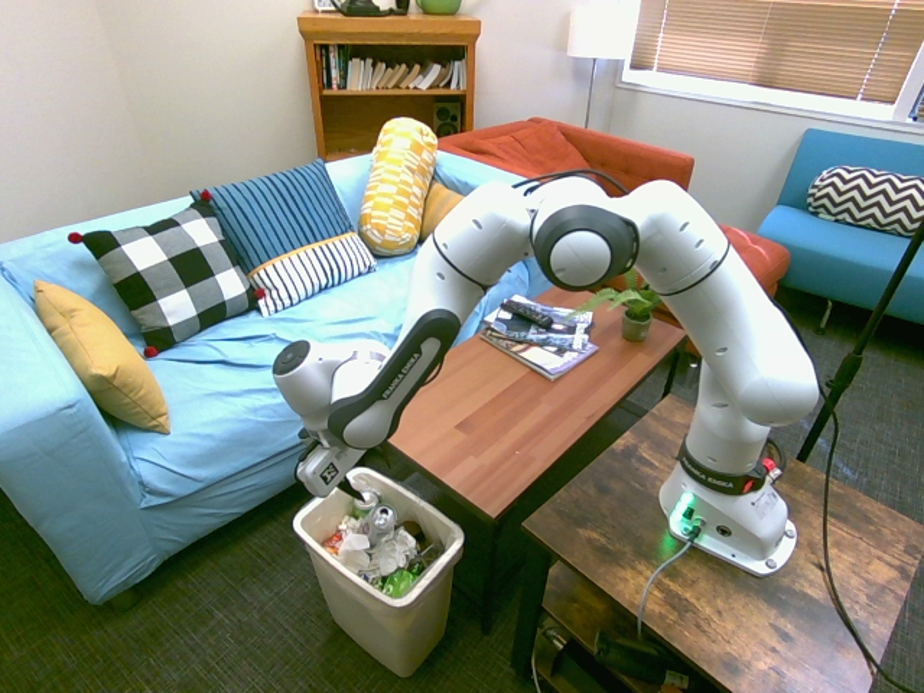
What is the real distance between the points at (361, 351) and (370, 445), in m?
0.145
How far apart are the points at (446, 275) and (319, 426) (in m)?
0.338
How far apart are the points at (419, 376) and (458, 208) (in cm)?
23.0
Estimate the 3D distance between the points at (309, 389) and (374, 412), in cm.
12.5
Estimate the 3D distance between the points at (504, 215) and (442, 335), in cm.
17.4
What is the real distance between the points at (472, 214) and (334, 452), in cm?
47.5
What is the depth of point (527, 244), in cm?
75.3
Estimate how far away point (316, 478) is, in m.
0.940
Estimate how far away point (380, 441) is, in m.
0.825
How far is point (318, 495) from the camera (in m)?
0.953
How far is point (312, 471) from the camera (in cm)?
92.9
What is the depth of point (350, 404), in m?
0.792
